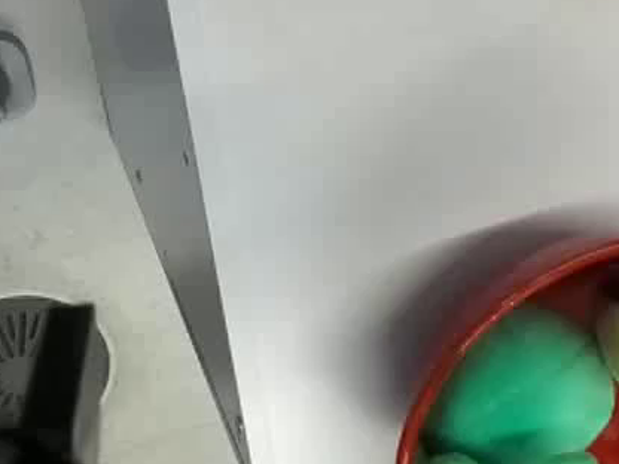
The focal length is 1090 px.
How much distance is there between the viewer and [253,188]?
364 millimetres

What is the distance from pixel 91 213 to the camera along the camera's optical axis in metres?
1.277

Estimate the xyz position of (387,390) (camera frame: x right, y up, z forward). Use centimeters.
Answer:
(2.9, -6.1, 42.4)

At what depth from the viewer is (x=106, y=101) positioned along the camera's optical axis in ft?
2.293

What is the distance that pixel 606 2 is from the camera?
375 mm

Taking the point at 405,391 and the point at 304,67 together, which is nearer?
the point at 304,67

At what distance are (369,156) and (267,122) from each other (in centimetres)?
4.0

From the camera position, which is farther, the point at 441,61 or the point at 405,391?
the point at 405,391

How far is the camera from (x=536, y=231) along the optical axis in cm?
41.0

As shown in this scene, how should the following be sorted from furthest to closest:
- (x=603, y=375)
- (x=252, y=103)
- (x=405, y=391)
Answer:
(x=405, y=391), (x=603, y=375), (x=252, y=103)

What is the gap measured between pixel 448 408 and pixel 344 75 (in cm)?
11.7

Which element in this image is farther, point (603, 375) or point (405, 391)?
point (405, 391)

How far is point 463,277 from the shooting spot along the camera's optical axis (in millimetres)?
409

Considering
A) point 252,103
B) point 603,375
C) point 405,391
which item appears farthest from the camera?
point 405,391

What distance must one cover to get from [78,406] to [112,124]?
0.584 metres

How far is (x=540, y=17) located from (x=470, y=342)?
0.110 m

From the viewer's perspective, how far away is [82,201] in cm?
126.5

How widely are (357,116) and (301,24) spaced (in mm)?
39

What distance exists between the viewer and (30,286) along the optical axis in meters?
1.293

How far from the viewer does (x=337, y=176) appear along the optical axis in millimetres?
373

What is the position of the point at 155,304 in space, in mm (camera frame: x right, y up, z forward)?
(-196, -91, 1370)

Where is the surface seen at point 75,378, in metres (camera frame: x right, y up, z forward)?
(-0.028, -0.018, 0.130)

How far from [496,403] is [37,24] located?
0.444 m
